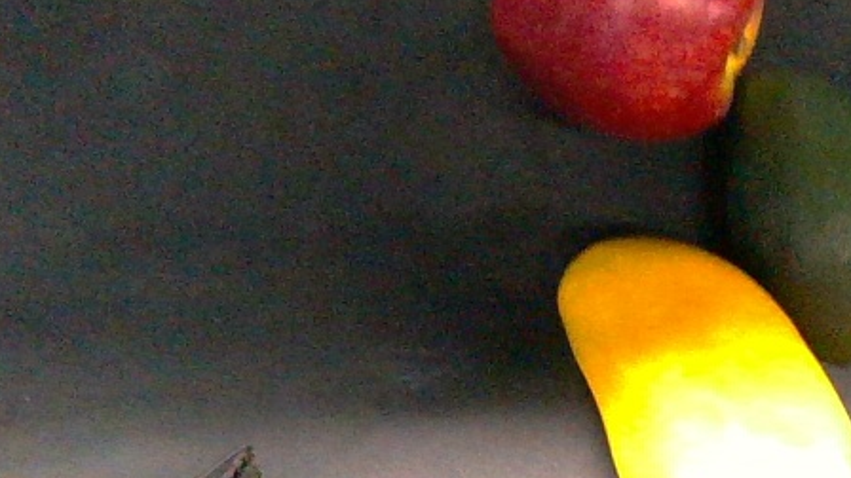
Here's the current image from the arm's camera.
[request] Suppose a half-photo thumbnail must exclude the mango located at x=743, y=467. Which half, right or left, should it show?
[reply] left
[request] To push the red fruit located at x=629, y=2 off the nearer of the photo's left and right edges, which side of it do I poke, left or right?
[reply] left
